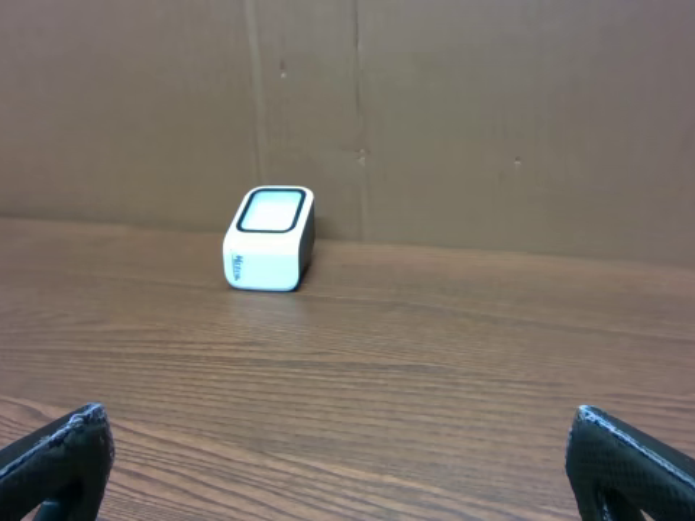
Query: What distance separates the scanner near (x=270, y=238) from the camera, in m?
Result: 0.522 m
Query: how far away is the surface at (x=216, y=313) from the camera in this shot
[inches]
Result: 19.8 in
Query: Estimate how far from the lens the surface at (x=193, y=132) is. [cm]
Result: 67.7 cm
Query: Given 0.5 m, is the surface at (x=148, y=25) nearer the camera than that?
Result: No
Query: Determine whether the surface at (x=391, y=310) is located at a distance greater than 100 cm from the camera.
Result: No
